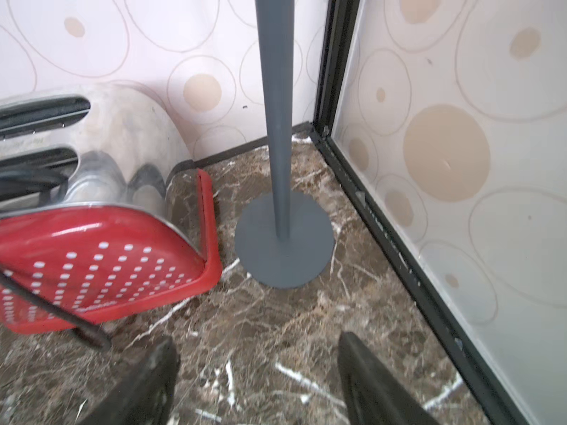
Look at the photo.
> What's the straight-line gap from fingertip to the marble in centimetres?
Distance is 21.1 cm.
